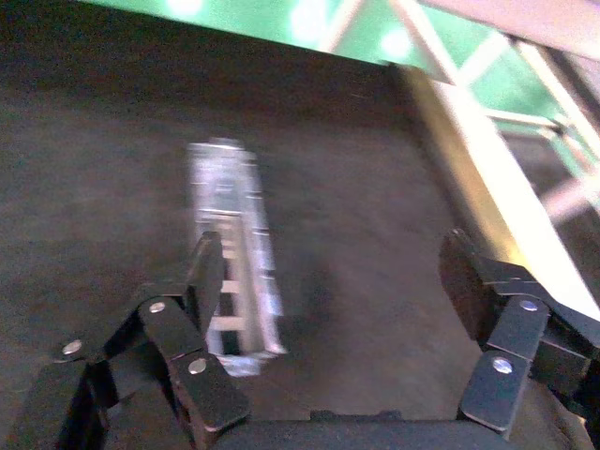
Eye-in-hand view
What's the difference between how far point <477, 174> is and how far point <17, 291> is from the camera? Tell me briefly.
=> The distance from the camera to point <477, 174> exceeds that to point <17, 291> by 0.191 m.
What's the difference between how far point <362, 67> is and how far point <393, 391> is from the camera? Tell me briefly.
=> The distance from the camera to point <362, 67> exceeds that to point <393, 391> by 0.122 m.
What's the difference between how far point <434, 322> is and how far point <42, 269> is from the camera? Tell me briefly.
=> The distance from the camera to point <434, 322> exceeds that to point <42, 269> by 0.087 m.
